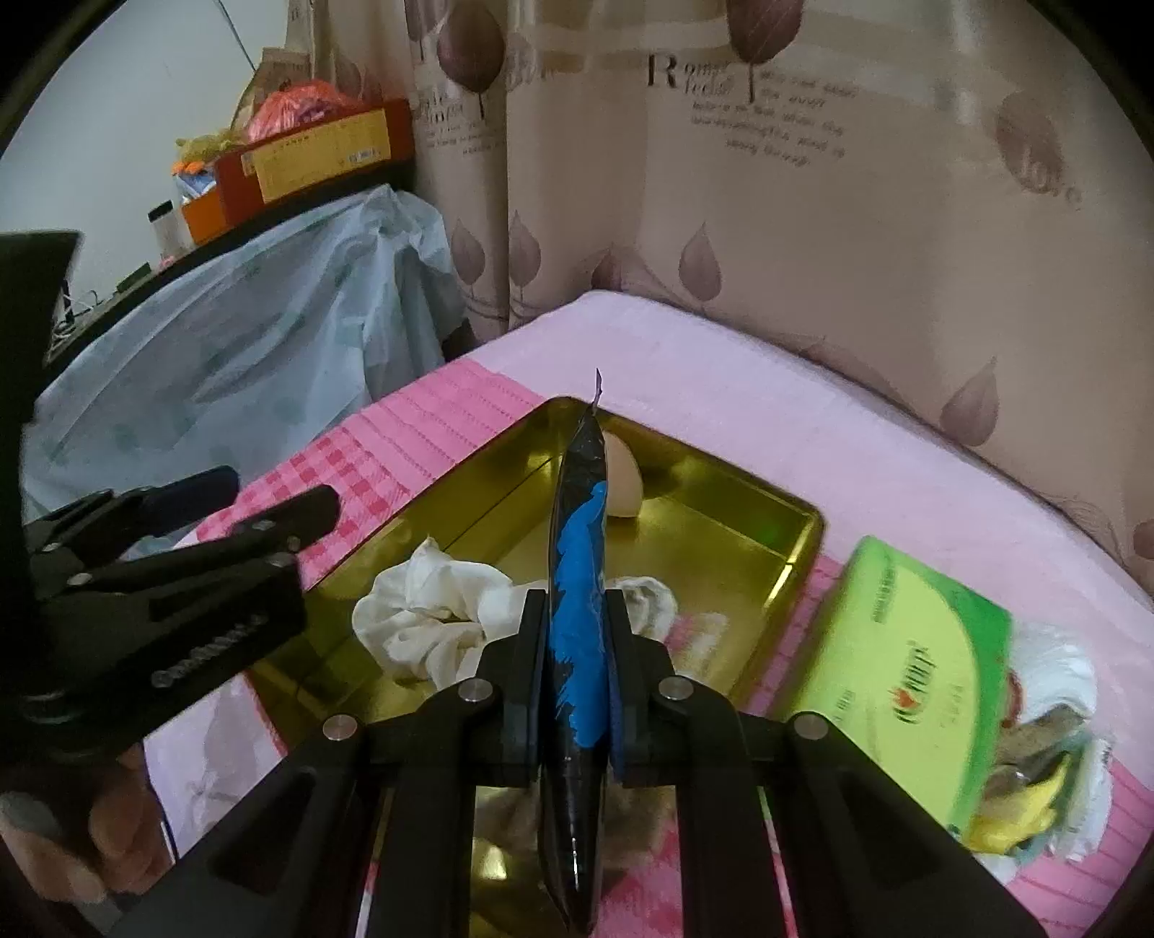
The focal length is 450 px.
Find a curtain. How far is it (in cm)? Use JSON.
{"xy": [794, 181], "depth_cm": 26.4}
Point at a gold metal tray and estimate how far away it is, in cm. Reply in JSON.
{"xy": [729, 535], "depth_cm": 25.3}
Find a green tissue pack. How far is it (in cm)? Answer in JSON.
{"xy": [917, 672], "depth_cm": 11.9}
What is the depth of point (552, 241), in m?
0.431
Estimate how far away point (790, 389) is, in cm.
35.1
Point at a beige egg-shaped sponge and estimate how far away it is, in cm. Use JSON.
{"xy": [622, 485], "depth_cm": 24.4}
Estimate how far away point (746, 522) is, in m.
0.244
